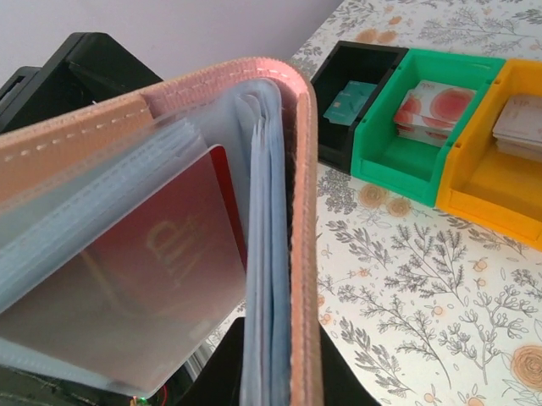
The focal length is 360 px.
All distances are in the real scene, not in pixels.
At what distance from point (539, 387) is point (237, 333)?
38.3cm

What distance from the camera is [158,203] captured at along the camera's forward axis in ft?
0.267

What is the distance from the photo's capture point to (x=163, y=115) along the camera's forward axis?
7.6cm

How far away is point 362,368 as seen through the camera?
0.408 meters

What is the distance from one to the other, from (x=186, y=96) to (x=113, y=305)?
5.3 cm

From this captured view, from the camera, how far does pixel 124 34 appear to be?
57.8 centimetres

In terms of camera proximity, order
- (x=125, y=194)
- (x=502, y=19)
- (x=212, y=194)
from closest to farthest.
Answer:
1. (x=125, y=194)
2. (x=212, y=194)
3. (x=502, y=19)

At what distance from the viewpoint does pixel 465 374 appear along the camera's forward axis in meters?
0.359

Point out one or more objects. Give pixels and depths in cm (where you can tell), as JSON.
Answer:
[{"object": "green bin", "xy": [388, 164]}, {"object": "orange bin", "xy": [506, 212], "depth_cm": 36.7}, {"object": "dark red credit card", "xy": [150, 278], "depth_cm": 9.3}, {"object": "black bin", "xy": [356, 80], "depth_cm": 58.6}]

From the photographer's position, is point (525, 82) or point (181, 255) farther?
point (525, 82)

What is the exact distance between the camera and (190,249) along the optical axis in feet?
0.328

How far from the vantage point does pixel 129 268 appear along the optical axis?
86mm

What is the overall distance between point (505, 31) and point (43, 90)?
1.975 ft

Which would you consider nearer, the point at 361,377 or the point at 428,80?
the point at 361,377

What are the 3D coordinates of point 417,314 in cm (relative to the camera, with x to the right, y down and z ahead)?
(16.5, 12.6, 40.6)

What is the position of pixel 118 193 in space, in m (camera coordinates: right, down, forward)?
(-0.030, -0.002, 0.071)

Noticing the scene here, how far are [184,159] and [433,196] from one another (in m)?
0.395

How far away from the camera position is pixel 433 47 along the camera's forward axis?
0.569 meters
